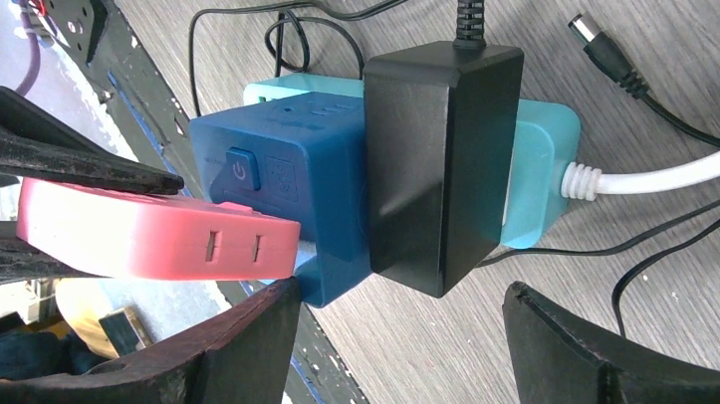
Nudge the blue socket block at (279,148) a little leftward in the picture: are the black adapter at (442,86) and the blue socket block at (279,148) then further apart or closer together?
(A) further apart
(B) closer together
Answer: A
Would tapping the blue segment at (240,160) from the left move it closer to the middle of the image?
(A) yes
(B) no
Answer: A
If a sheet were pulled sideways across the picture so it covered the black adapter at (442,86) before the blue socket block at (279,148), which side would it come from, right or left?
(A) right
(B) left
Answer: A
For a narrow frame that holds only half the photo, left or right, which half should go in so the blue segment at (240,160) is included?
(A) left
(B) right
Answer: A
